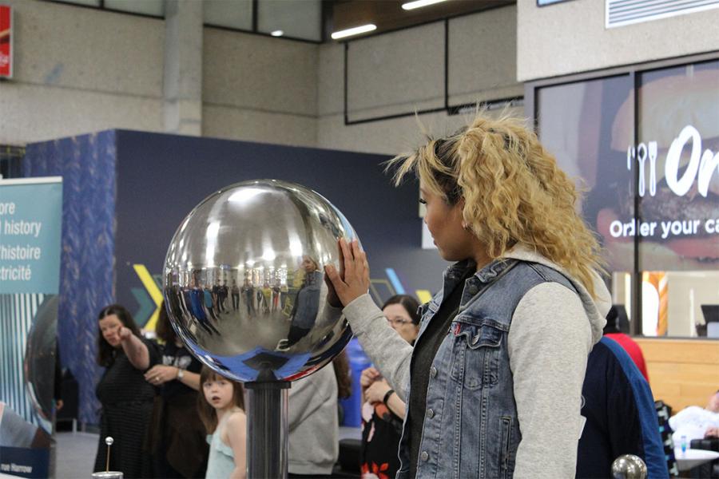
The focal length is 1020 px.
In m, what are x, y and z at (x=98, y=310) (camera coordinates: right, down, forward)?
(-2.67, 0.73, 10.48)

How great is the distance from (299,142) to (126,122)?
2980 millimetres

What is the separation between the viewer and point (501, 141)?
1473mm

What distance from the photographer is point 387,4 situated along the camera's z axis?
1468 centimetres

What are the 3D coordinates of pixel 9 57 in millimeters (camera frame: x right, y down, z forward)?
(-4388, -2276, 12797)

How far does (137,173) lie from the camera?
10.7 metres

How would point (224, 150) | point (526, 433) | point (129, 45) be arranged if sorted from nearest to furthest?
point (526, 433), point (224, 150), point (129, 45)

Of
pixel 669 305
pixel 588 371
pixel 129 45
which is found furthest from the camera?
pixel 129 45

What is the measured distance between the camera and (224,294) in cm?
144

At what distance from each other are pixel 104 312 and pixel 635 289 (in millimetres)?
3463

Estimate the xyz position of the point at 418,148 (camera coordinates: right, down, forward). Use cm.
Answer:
(9, -14, 159)

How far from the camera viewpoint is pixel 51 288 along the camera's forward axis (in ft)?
17.0

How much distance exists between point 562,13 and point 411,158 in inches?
225

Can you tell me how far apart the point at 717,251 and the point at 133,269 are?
6.09 meters

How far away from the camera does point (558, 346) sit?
1379 millimetres

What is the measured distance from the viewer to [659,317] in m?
6.77

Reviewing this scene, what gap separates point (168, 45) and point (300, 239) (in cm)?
1330

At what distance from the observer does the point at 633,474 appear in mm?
1578

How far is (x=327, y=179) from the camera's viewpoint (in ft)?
40.4

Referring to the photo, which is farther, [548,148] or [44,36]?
[44,36]

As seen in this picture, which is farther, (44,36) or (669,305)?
(44,36)

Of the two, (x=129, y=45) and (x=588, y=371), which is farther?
(x=129, y=45)

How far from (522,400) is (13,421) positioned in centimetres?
427
